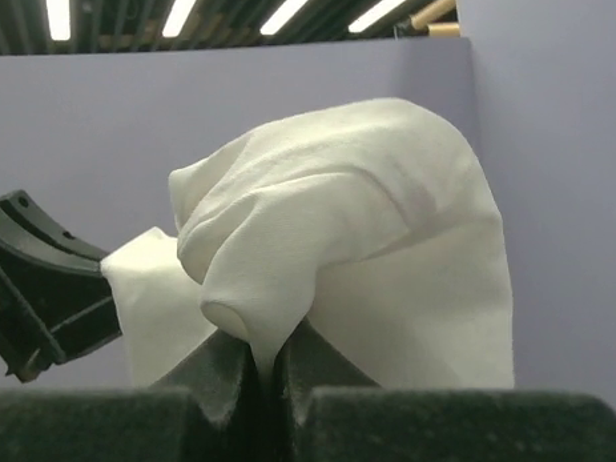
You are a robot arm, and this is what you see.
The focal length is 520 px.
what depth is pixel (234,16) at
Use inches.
The camera is 171.2 inches from pixel (234,16).

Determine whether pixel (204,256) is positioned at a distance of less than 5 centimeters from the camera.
nope

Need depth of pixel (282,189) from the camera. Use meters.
0.103 meters, roughly.

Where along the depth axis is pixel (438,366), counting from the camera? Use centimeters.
Roughly 12.7 centimeters from the viewpoint.

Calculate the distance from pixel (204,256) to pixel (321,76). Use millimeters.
The distance is about 827 millimeters.

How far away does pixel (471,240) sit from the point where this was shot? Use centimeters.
13.0 centimeters or so.

